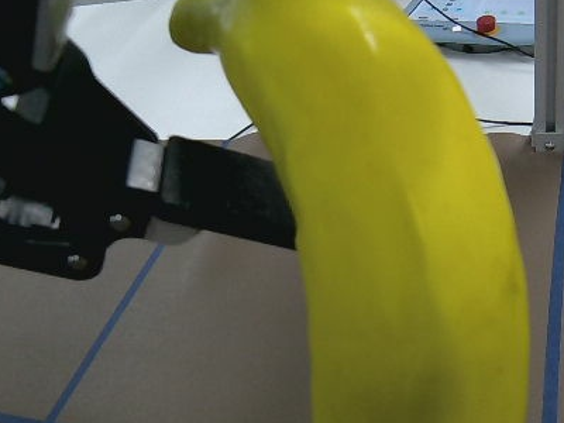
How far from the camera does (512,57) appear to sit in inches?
38.26

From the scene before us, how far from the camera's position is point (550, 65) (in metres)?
0.576

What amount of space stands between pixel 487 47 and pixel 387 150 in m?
0.950

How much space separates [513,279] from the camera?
0.115 meters

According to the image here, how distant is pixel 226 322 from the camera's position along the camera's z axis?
23.18 inches

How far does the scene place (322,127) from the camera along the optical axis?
0.117 metres

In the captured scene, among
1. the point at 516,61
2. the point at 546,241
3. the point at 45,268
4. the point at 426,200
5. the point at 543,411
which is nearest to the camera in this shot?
the point at 426,200

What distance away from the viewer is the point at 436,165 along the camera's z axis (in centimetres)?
11.2

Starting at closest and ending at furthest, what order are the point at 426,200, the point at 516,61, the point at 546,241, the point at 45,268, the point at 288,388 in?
1. the point at 426,200
2. the point at 45,268
3. the point at 288,388
4. the point at 546,241
5. the point at 516,61

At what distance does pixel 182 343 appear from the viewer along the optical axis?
58.5 cm

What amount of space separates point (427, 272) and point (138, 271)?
59.6cm

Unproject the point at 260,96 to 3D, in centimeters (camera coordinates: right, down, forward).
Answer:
(-0.4, -2.2, 12.7)

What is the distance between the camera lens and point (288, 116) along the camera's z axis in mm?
122

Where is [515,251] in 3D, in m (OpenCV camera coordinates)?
(0.043, 0.007, 0.118)

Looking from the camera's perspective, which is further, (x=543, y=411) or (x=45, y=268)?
(x=543, y=411)

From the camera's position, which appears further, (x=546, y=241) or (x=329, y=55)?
(x=546, y=241)

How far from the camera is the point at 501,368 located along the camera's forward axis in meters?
0.112

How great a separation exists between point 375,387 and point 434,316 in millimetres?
17

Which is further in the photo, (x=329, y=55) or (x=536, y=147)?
(x=536, y=147)

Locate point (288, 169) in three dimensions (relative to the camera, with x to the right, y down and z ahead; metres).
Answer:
(0.001, -0.008, 0.125)

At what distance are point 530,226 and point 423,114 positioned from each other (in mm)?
502

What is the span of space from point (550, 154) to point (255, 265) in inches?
12.29
